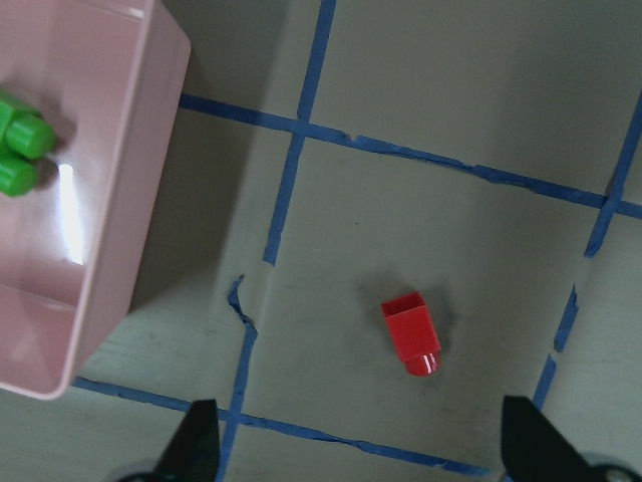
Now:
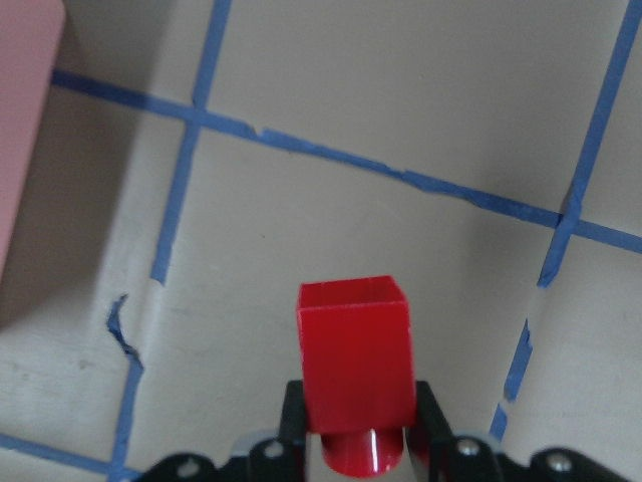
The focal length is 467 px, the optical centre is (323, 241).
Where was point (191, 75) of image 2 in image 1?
[295, 91]
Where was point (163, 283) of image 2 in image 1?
[273, 265]
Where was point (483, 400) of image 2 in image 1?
[537, 351]
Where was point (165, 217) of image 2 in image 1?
[274, 210]
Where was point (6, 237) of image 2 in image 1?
[144, 232]
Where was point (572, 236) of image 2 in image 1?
[614, 214]
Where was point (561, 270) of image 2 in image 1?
[604, 244]
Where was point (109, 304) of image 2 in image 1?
[230, 283]
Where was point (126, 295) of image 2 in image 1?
[244, 275]
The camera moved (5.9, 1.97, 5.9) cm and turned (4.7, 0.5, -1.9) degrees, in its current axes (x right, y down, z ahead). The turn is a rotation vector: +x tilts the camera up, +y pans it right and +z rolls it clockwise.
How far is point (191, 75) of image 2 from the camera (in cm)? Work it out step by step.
Same point in image 1: (295, 91)
Lens distortion: small
Without the rotation = (295, 91) rotated by (-4.7, -0.5, 1.9) degrees = (296, 131)
Parallax in x = 296 - 191 = 105 px
Pixels from centre = 296 - 323 = -27 px
Depth = (focal length * move right - pixels from centre * move ahead) / parallax = (467 * 5.9 - (-27) * 5.9) / 105 = (2755.3 - (-159.3)) / 105 = 2914.6 / 105 = 27.8 cm
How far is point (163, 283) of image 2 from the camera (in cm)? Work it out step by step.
Same point in image 1: (273, 265)
Lens distortion: small
Without the rotation = (273, 265) rotated by (-4.7, -0.5, 1.9) degrees = (267, 302)
Parallax in x = 267 - 163 = 104 px
Pixels from centre = 267 - 323 = -56 px
Depth = (focal length * move right - pixels from centre * move ahead) / parallax = (467 * 5.9 - (-56) * 5.9) / 104 = (2755.3 - (-330.4)) / 104 = 3085.7 / 104 = 29.7 cm
